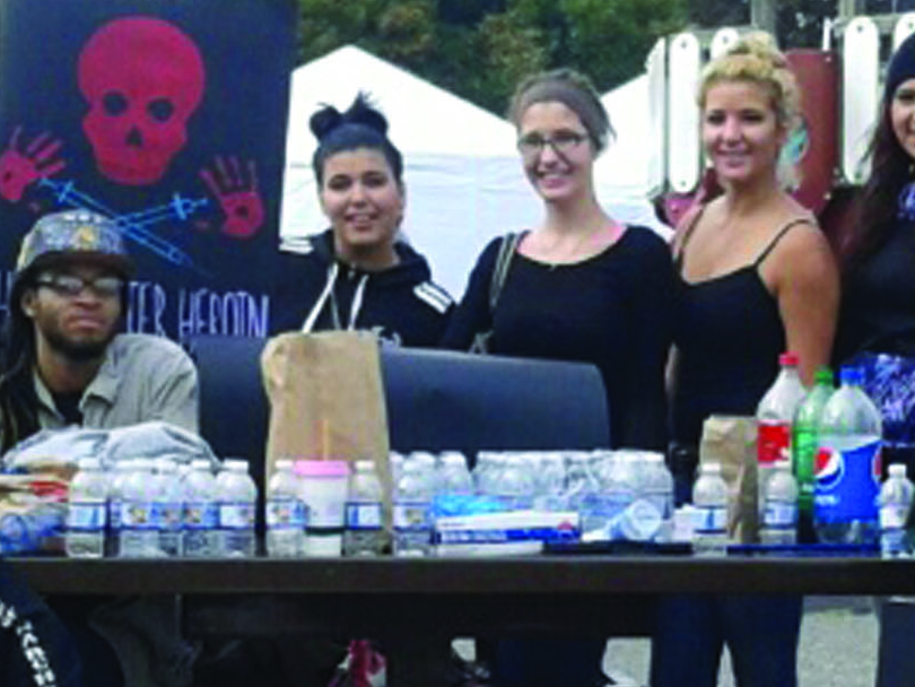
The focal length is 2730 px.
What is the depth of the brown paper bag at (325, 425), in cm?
496.5
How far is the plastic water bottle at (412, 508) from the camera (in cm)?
494.9
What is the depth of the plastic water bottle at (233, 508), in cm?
486.3
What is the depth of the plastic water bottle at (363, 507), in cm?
489.1
